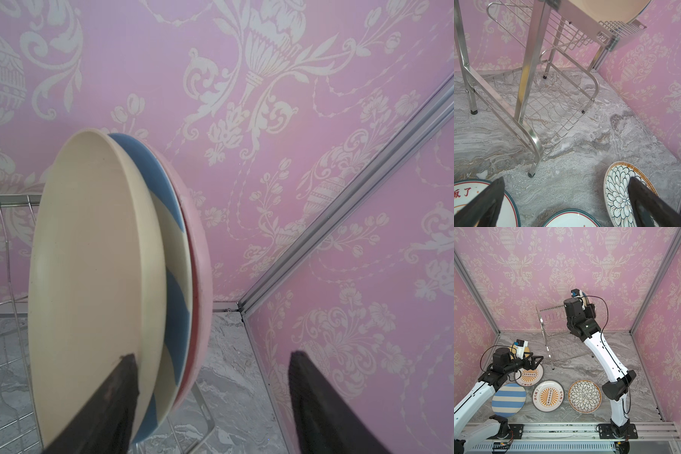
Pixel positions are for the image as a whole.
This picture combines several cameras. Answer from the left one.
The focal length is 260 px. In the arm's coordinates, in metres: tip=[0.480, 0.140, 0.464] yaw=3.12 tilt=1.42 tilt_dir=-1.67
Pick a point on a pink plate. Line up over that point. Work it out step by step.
Pink plate: at (200, 252)
Going straight down, the gripper lands at: (147, 435)
Offset right in the image ≈ -0.005 m (as if seen from straight overhead; perspective puts the point's pixel right of the landing spot)
Offset up in the image ≈ 0.055 m
Image right, in the arm's axes = (cos(yaw), sin(yaw)) = (cos(3.12), sin(3.12)) = (-1.000, 0.022)
Image up, in the arm's axes = (-sin(yaw), cos(yaw)) = (-0.022, -1.000)
Move = offset right * image right + offset up * image up = -0.005 * (-1.000, 0.022) + 0.055 * (-0.022, -1.000) = (0.004, -0.055) m
Goal = tip + move = (0.480, 0.140) + (0.004, -0.055) = (0.484, 0.085) m
Distance to move = sqrt(0.004^2 + (-0.055)^2) = 0.055 m
Lined up to begin with (within 0.02 m)? 0.055 >= 0.02, so no
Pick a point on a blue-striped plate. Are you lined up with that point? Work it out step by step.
Blue-striped plate: at (175, 310)
Going straight down, the gripper lands at: (147, 435)
Offset right in the image ≈ -0.009 m (as if seen from straight overhead; perspective puts the point's pixel right of the landing spot)
Offset up in the image ≈ 0.034 m
Image right, in the arm's axes = (cos(yaw), sin(yaw)) = (cos(3.12), sin(3.12)) = (-1.000, 0.022)
Image up, in the arm's axes = (-sin(yaw), cos(yaw)) = (-0.022, -1.000)
Move = offset right * image right + offset up * image up = -0.009 * (-1.000, 0.022) + 0.034 * (-0.022, -1.000) = (0.008, -0.034) m
Goal = tip + move = (0.480, 0.140) + (0.008, -0.034) = (0.488, 0.106) m
Distance to move = sqrt(0.008^2 + (-0.034)^2) = 0.035 m
Lined up (within 0.02 m)? 0.035 >= 0.02, so no
